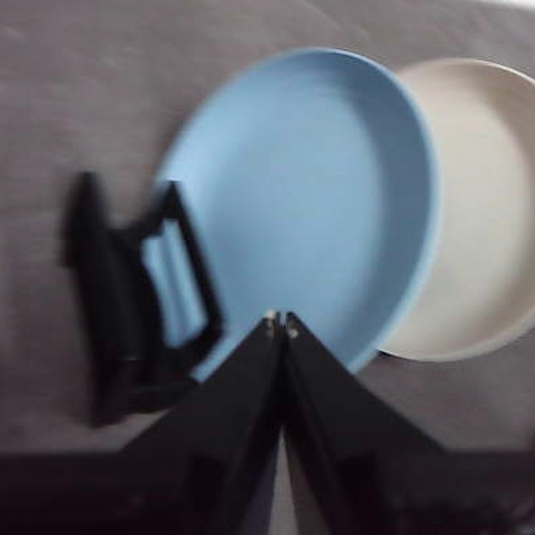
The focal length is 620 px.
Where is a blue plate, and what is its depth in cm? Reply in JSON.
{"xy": [305, 201], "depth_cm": 36.9}
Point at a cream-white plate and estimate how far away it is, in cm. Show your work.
Location: (505, 208)
Edges: (484, 352), (501, 66)
Span in pixels = √((501 − 484)² + (352 − 66)²) = 287 px
Actual span ≈ 18.3 cm
Depth = focal length × actual span ÷ span in pixels = 620 × 18.3 ÷ 287 = 39.5 cm
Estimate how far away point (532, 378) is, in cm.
48.7
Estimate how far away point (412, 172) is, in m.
0.329
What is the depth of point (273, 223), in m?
0.378
